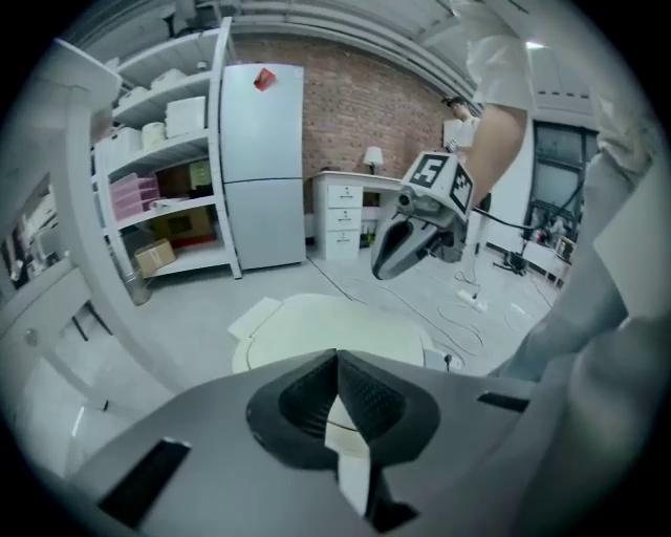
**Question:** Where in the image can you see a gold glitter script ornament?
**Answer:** no gold glitter script ornament in this image

**Question:** the depth at the fridge in meters? Roughly is fine.
**Answer:** 0.9

**Question:** Judging by depth only, is the spot at (198, 186) nearer to the viewer than the spot at (366, 172)?
**Answer:** yes

